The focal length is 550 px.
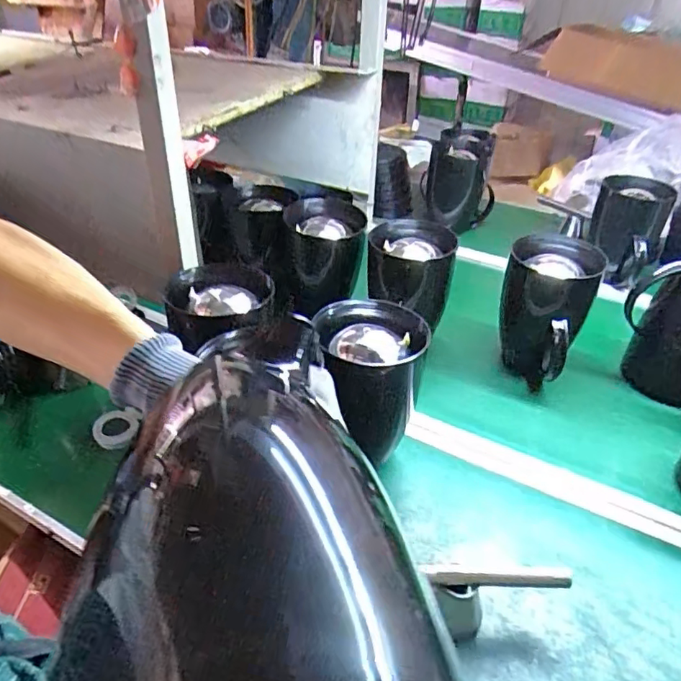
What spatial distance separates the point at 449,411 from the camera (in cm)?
78.1

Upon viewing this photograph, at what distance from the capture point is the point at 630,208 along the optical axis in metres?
1.023

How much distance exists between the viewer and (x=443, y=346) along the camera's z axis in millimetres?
877

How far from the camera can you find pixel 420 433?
2.357 ft

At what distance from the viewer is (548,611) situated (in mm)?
541

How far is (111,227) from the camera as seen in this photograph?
852 millimetres

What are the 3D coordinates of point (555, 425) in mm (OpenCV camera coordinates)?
(298, 117, 762)

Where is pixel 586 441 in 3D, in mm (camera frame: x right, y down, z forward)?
(327, 135, 732)

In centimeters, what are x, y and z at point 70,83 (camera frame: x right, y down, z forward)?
(-49.9, -47.6, 101.6)

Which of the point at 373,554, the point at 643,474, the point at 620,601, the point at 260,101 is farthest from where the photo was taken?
the point at 260,101

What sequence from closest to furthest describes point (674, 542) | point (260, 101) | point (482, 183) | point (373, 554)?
point (373, 554) → point (674, 542) → point (260, 101) → point (482, 183)

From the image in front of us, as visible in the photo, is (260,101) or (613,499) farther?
(260,101)

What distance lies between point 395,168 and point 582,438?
29.27 inches

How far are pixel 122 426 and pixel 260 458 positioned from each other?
1.706ft

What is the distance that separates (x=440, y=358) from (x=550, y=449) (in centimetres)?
21.1

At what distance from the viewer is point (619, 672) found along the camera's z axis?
498 millimetres

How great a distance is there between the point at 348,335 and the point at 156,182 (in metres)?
0.342

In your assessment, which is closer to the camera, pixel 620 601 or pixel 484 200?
pixel 620 601

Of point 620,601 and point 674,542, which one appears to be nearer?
point 620,601

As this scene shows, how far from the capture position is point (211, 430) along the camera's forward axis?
0.902 feet

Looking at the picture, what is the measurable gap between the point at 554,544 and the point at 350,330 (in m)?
0.324

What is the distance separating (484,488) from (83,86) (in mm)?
976

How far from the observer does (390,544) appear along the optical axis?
191mm
